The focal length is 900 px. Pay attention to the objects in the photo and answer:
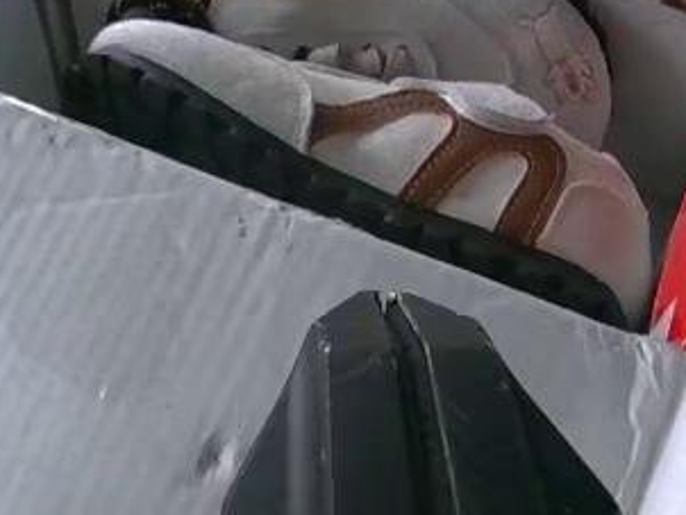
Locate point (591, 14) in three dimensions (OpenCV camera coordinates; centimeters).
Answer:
(6.4, -6.3, 23.6)

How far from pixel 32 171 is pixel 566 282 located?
0.10 m

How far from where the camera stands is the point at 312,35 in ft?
0.73

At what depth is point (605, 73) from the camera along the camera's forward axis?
228 mm

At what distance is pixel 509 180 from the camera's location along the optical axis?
7.25 inches

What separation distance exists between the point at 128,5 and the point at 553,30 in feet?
0.35

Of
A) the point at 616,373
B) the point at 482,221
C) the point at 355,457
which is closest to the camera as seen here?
the point at 355,457

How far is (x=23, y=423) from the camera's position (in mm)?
138

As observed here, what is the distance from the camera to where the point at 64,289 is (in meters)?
0.14

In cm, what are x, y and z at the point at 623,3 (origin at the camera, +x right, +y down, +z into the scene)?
(7.2, -6.6, 23.4)

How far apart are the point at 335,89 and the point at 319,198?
0.110ft

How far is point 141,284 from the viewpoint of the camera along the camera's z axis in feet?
0.46

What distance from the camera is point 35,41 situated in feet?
0.71

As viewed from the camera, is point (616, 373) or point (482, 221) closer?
point (616, 373)

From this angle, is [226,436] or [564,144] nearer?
[226,436]

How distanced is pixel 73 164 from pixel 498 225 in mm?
82

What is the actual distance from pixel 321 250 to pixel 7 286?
2.10 inches

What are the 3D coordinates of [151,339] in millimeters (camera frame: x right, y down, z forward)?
(-30, 13, 137)

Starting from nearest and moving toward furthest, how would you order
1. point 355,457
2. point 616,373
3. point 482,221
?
point 355,457 → point 616,373 → point 482,221

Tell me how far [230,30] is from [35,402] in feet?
0.39

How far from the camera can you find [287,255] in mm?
134

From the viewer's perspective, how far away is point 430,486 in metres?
0.06
